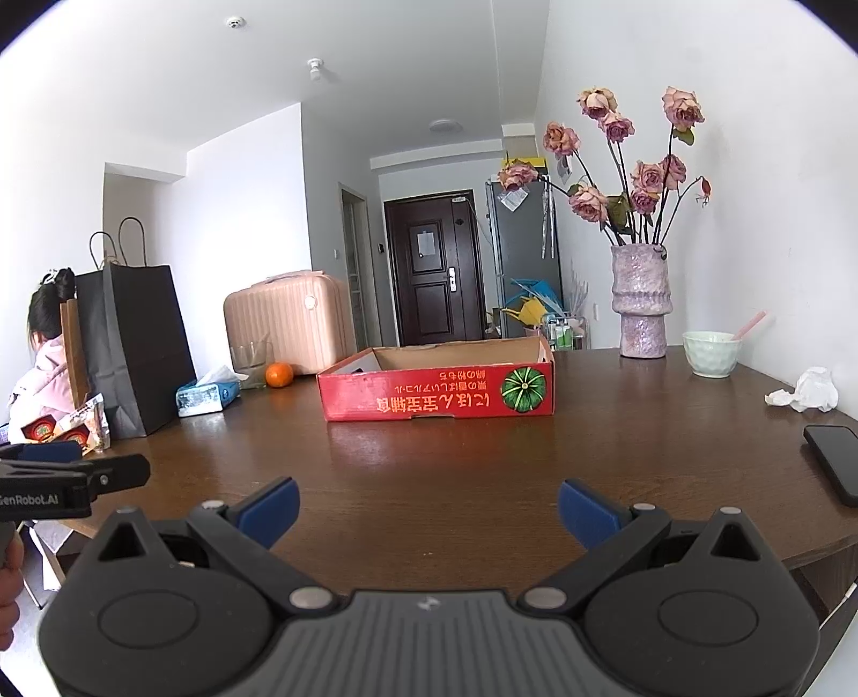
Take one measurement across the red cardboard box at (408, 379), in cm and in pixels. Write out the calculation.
Physical span: about 31.7 cm
Endpoints: (318, 383), (553, 375)
Span in the image = sqrt((553 - 318)^2 + (383 - 375)^2) = 235 px
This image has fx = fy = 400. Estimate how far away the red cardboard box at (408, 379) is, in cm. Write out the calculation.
Depth = focal length * physical span / span in the image = 400 * 31.7 / 235 = 54.0 cm
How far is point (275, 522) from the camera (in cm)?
11.0
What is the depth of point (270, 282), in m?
0.89
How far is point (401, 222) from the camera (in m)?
4.95
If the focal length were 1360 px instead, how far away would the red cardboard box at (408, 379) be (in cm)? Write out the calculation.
Depth = focal length * physical span / span in the image = 1360 * 31.7 / 235 = 183.5 cm
